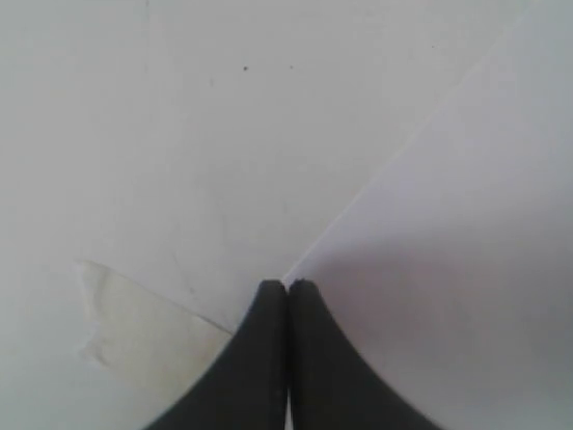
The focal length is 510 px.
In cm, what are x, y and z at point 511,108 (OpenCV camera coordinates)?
(6.8, -3.2, 15.5)

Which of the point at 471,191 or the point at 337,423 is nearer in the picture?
the point at 337,423

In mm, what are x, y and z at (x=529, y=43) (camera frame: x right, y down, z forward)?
(77, -54, 160)

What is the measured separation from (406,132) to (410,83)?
0.049 feet

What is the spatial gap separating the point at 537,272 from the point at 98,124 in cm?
12.7

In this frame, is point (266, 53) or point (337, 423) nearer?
point (337, 423)

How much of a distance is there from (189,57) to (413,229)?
76 millimetres

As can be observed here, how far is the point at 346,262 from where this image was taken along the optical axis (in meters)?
0.135

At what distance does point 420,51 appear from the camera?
149mm

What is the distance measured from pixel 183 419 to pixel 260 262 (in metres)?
0.063

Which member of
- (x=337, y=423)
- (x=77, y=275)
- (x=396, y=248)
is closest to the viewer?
(x=337, y=423)

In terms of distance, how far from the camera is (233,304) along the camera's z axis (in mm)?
126

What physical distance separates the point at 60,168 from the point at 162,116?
27mm

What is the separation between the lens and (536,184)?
0.154m

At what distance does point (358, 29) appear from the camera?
144mm

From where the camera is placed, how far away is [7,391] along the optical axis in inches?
4.39

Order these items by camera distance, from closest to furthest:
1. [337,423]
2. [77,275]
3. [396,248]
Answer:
1. [337,423]
2. [77,275]
3. [396,248]

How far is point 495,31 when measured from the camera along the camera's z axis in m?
0.157

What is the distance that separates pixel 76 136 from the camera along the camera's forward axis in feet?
0.396

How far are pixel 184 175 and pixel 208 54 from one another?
33 millimetres

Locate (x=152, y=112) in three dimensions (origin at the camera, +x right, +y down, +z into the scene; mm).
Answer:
(-34, -26, 126)

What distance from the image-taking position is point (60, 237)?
0.385 feet

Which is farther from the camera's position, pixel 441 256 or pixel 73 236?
pixel 441 256
